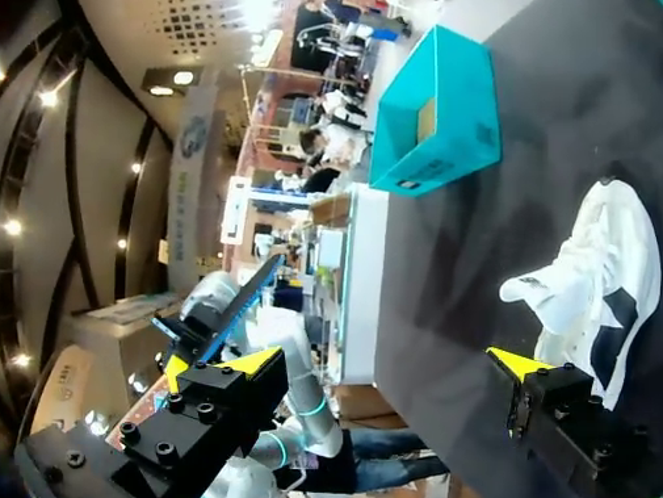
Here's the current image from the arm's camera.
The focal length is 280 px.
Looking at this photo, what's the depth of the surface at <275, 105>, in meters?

5.824 m

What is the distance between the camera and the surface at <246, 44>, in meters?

4.636 m

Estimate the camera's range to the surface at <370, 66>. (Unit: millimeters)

4557 mm

